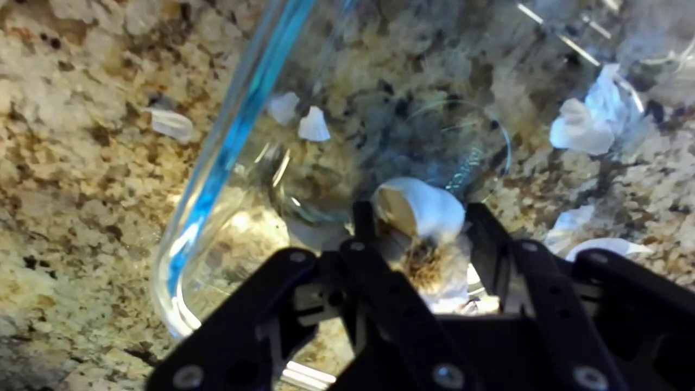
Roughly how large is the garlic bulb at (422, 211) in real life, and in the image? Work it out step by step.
Actual size ≈ 3.5 cm
Opposite edges: (376, 192), (461, 227)
Size in pixels = sqrt((461 - 376)^2 + (227 - 192)^2) = 92 px
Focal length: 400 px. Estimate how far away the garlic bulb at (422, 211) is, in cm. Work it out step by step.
Distance from the camera = focal length * actual size / size in pixels = 400 * 3.5 / 92 = 15.2 cm
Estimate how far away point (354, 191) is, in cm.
17.4
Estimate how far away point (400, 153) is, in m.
0.166
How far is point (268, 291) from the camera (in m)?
0.102
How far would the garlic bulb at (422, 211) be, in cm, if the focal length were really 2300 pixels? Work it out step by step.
Distance from the camera = focal length * actual size / size in pixels = 2300 * 3.5 / 92 = 87.5 cm
